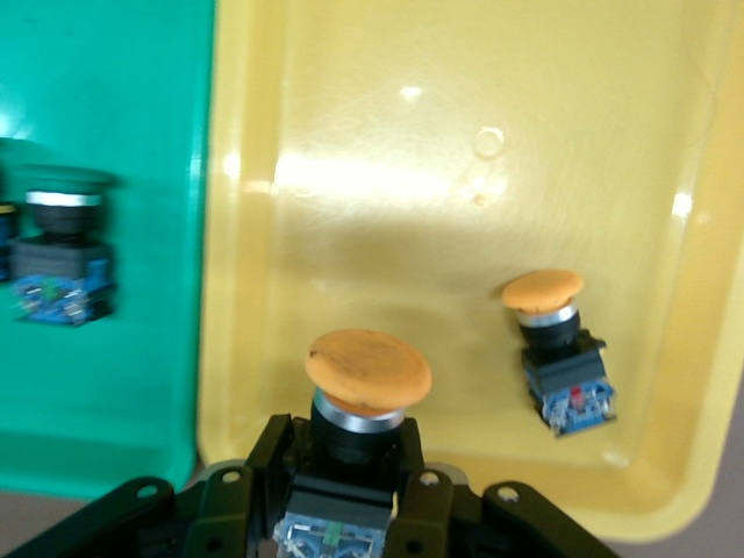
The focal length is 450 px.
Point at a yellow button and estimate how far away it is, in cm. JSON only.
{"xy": [367, 372], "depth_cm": 13.2}
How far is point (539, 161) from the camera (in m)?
0.23
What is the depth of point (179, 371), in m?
0.23
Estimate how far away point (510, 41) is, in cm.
22.3
